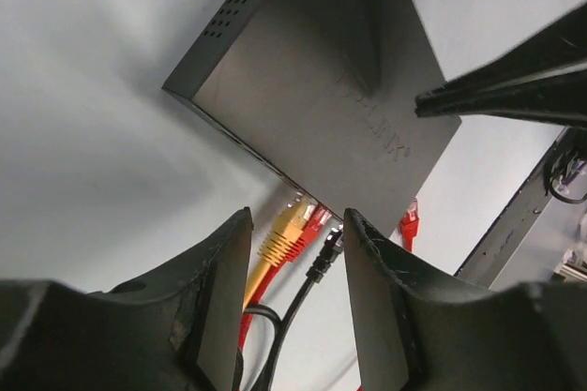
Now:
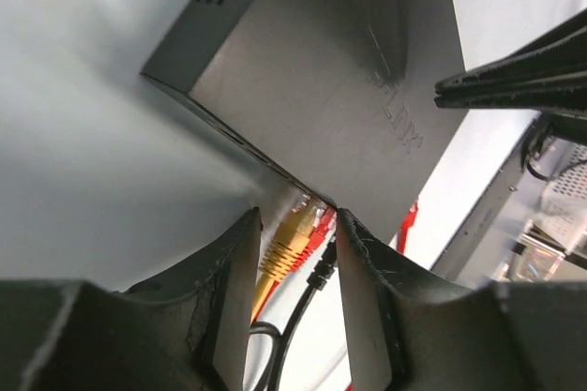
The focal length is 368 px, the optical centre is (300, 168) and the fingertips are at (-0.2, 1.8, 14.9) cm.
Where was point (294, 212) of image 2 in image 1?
[288, 206]
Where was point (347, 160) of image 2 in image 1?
[330, 161]
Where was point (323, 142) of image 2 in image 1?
[305, 144]
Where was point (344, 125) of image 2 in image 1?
[327, 131]
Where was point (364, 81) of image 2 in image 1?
[341, 95]
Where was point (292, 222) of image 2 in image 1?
[286, 215]
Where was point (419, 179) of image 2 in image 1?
[411, 186]
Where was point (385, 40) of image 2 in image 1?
[360, 60]
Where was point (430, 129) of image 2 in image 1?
[417, 140]
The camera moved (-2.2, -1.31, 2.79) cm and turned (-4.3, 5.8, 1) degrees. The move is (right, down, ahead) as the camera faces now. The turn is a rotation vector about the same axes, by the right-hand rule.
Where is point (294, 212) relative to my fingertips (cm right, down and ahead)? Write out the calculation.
Match in image 1: (288, 206)
Lens distortion: small
Without the rotation = (288, 206) rotated by (4.3, -5.8, -1) degrees = (251, 179)
Disparity in x = 251 − 294 = -43 px
Pixels from centre = 251 − 300 = -49 px
Depth = (focal length × move right − pixels from centre × move ahead) ÷ disparity = (368 × (-2.2) − (-49) × 2.79) ÷ (-43) = (-809.6 − (-136.71)) ÷ (-43) = -672.89 ÷ (-43) = 15.6 cm
Right of the camera = (x − centre x) × depth ÷ focal length = (294 − 300) × 15.6 ÷ 368 = -0.3 cm
Down from the camera = (y − centre y) × depth ÷ focal length = (212 − 168) × 15.6 ÷ 368 = 1.9 cm
From the fingertips = (right, down, depth) − fingertips = (-0.3, 1.9, 15.6) − (-0.2, 1.8, 14.9) = (-0.1, 0.1, 0.7) cm
If I closed now, would that point be between the fingertips? yes
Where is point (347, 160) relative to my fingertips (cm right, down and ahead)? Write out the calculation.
Match in image 1: (330, 161)
Lens distortion: small
Without the rotation = (330, 161) rotated by (4.3, -5.8, -1) degrees = (292, 133)
Disparity in x = 292 − 347 = -55 px
Pixels from centre = 292 − 300 = -8 px
Depth = (focal length × move right − pixels from centre × move ahead) ÷ disparity = (368 × (-2.2) − (-8) × 2.79) ÷ (-55) = (-809.6 − (-22.32)) ÷ (-55) = -787.28 ÷ (-55) = 14.3 cm
Right of the camera = (x − centre x) × depth ÷ focal length = (347 − 300) × 14.3 ÷ 368 = 1.8 cm
Down from the camera = (y − centre y) × depth ÷ focal length = (160 − 168) × 14.3 ÷ 368 = -0.3 cm
From the fingertips = (right, down, depth) − fingertips = (1.8, -0.3, 14.3) − (-0.2, 1.8, 14.9) = (2.0, -2.1, -0.6) cm
If I closed now, would that point be between the fingertips? no
